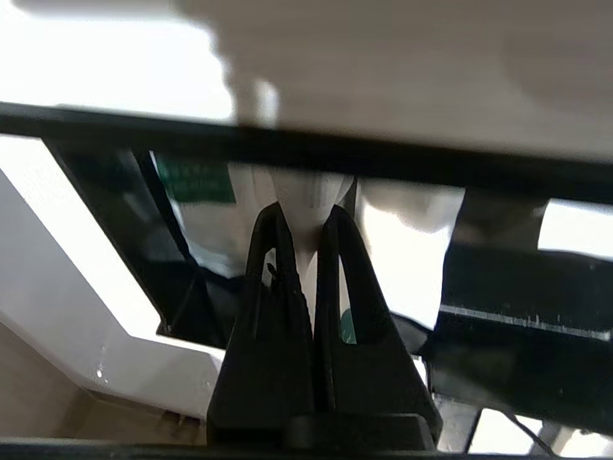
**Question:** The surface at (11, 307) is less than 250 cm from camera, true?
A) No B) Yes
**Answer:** B) Yes

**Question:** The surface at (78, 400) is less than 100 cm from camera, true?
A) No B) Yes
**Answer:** A) No

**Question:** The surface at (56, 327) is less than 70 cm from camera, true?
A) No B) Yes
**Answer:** A) No

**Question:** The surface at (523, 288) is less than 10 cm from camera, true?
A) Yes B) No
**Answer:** B) No

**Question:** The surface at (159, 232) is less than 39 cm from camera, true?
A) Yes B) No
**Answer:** A) Yes

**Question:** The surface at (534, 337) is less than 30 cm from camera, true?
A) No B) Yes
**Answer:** B) Yes

